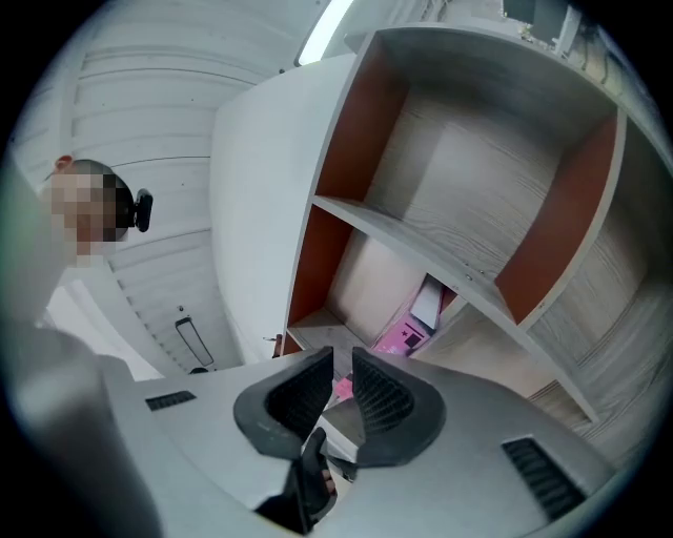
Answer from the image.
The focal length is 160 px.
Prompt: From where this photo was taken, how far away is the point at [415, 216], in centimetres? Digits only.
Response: 25.0

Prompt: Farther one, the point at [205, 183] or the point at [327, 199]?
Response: point at [205, 183]

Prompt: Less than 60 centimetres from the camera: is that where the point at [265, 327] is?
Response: No.

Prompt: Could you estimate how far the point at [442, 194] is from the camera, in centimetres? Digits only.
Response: 21.2

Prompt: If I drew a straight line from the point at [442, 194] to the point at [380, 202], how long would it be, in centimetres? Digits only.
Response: 11.1

